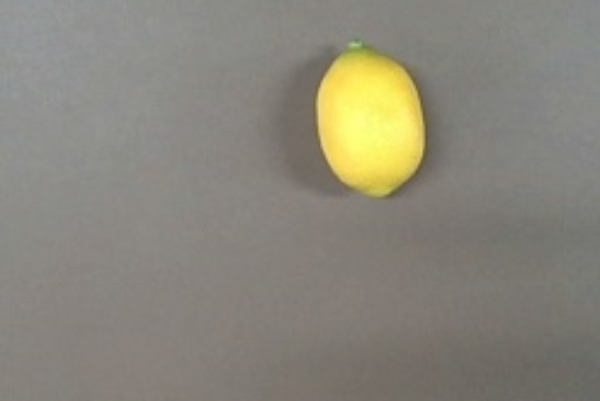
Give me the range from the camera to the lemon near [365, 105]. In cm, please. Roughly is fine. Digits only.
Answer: 54
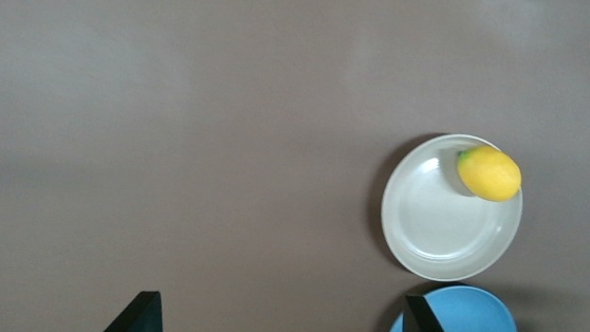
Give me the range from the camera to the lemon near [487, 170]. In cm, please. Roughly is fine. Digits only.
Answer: 50
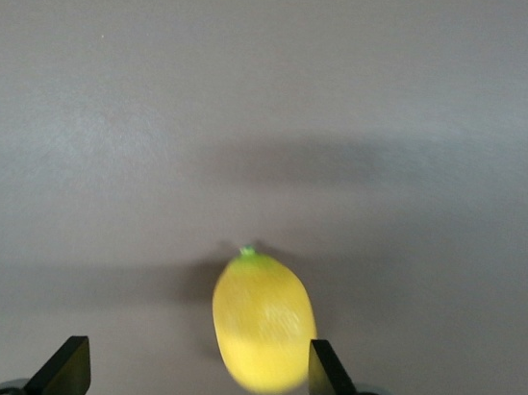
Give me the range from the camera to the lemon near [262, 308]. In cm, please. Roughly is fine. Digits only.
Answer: 21
